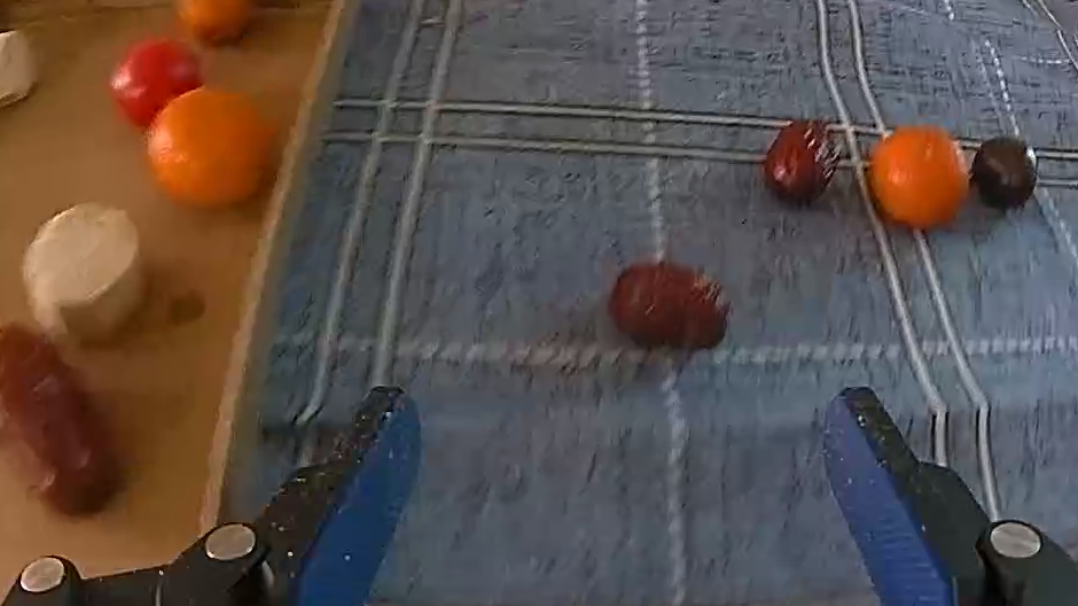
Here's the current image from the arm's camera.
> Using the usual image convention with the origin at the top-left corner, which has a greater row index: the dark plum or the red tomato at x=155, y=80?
The dark plum
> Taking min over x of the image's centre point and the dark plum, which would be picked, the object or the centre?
The centre
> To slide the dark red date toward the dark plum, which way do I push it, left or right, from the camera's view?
Right
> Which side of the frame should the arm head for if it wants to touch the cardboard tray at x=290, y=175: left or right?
Left
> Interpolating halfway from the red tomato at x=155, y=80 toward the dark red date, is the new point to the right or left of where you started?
Right
